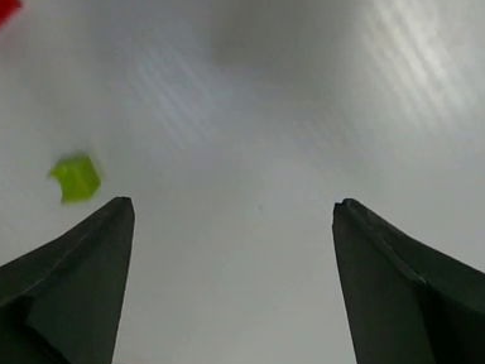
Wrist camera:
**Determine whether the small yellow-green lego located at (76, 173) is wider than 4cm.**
no

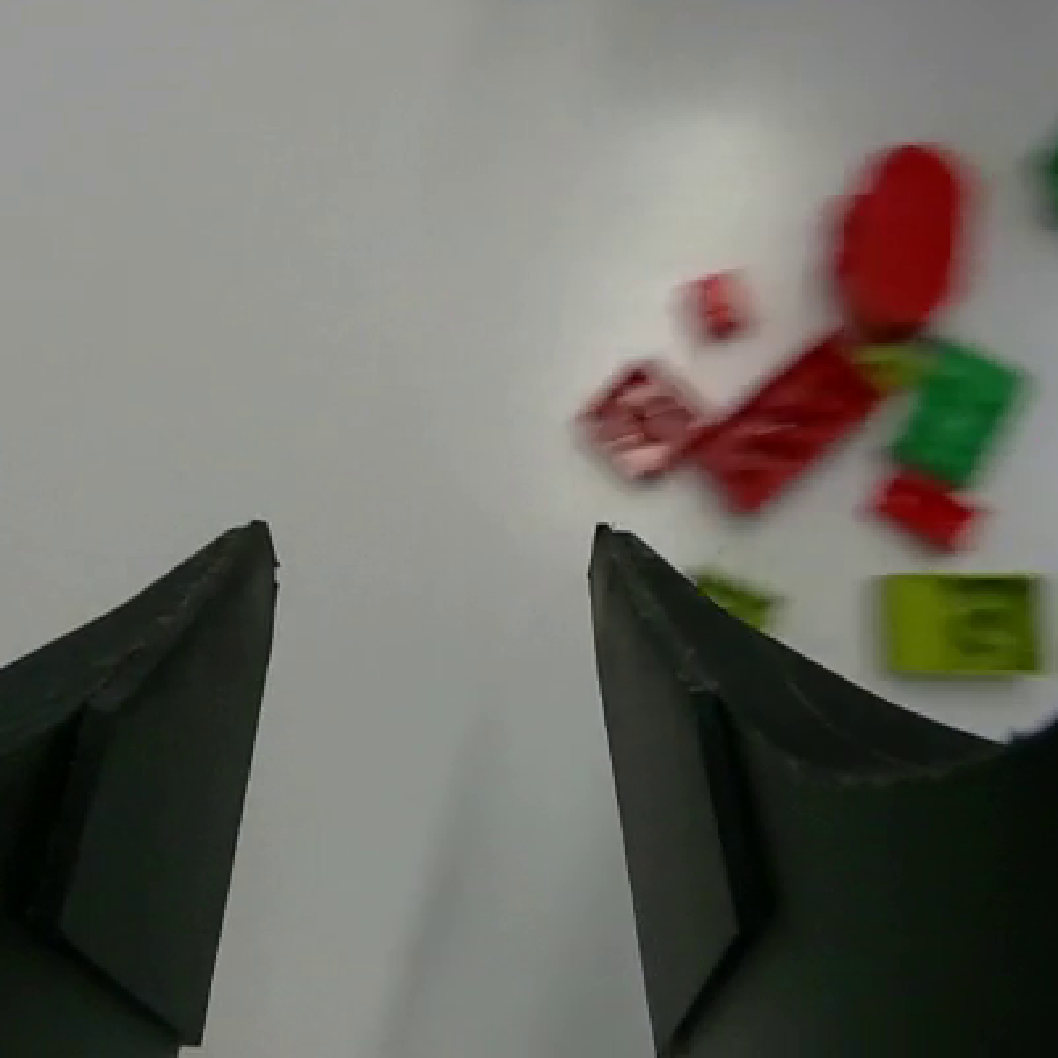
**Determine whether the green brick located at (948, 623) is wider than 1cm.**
yes

